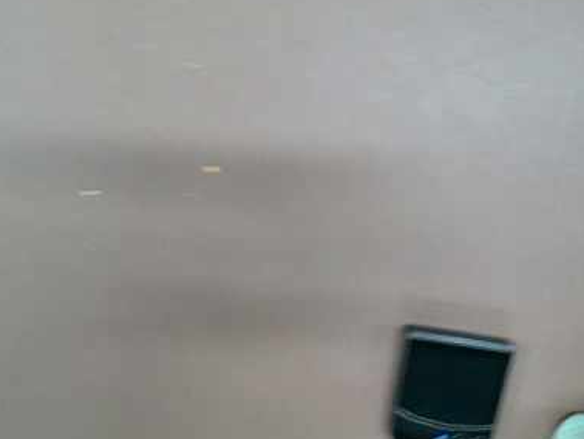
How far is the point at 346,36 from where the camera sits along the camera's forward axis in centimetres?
36.4

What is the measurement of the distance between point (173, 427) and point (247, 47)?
0.26 meters

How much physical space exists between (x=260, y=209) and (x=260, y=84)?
0.251ft

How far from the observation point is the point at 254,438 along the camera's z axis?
41.5 centimetres

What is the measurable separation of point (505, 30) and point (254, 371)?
0.27 m

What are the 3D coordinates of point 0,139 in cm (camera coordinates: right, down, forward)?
(-18.2, -4.9, 39.9)

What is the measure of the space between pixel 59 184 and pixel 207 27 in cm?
13.8

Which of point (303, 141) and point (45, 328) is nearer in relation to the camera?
point (303, 141)

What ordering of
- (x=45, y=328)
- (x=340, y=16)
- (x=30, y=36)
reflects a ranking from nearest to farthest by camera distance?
(x=340, y=16), (x=30, y=36), (x=45, y=328)

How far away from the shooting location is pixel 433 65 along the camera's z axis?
1.184 ft

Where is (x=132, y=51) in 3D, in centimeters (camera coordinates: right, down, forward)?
(-9.5, -10.0, 38.1)

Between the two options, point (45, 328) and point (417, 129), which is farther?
point (45, 328)

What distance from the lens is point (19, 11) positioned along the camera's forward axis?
0.38 meters

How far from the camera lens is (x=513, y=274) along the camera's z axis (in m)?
0.38

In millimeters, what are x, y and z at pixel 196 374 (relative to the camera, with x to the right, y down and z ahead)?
(-65, 107, 412)

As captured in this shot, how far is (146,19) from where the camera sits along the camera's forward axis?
14.82 inches

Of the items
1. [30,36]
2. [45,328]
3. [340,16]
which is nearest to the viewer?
[340,16]

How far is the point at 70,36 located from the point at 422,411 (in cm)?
32.6

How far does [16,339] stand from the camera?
1.384ft

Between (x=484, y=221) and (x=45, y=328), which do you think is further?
(x=45, y=328)

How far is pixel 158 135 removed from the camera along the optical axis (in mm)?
387

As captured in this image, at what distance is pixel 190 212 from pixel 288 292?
81 mm

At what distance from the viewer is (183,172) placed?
38.9cm
